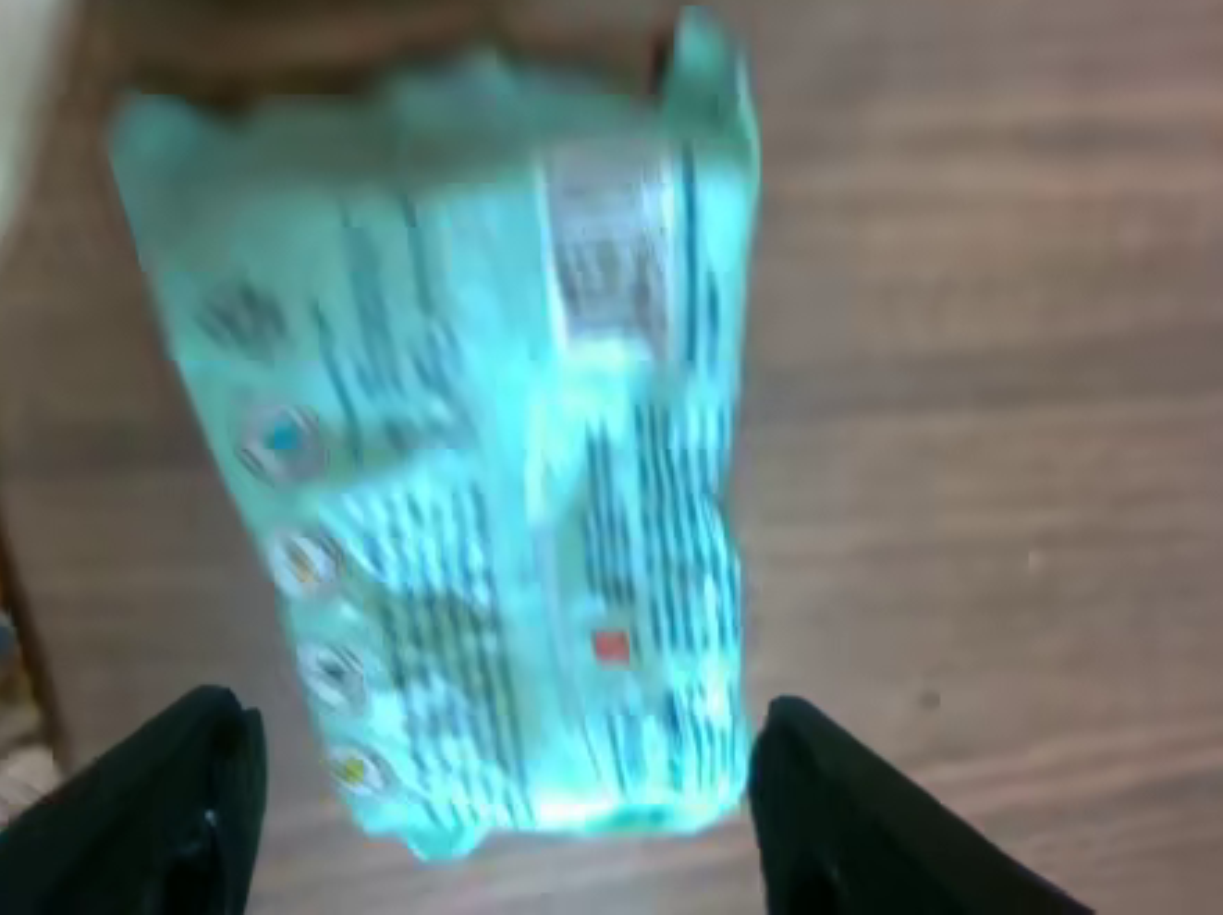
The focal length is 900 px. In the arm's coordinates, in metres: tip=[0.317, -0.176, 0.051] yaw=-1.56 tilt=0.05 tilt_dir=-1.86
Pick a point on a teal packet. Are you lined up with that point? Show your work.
Teal packet: at (470, 456)
Going straight down, the gripper lands at: (483, 572)
Error right in the picture ≈ -0.001 m
Error up in the picture ≈ 0.017 m
Picture right, in the arm's axes = (cos(yaw), sin(yaw)) = (cos(-1.56), sin(-1.56)) = (0.011, -1.000)
Picture up, in the arm's axes = (-sin(yaw), cos(yaw)) = (1.000, 0.011)
Move = error right · picture right + error up · picture up = -0.001 · (0.011, -1.000) + 0.017 · (1.000, 0.011) = (0.017, 0.001) m
New position = tip + move = (0.317, -0.176) + (0.017, 0.001) = (0.334, -0.175) m
Distance to move = √(0.017² + 0.001²) = 0.017 m
Lined up (within 0.02 m)? 0.017 < 0.02, so yes
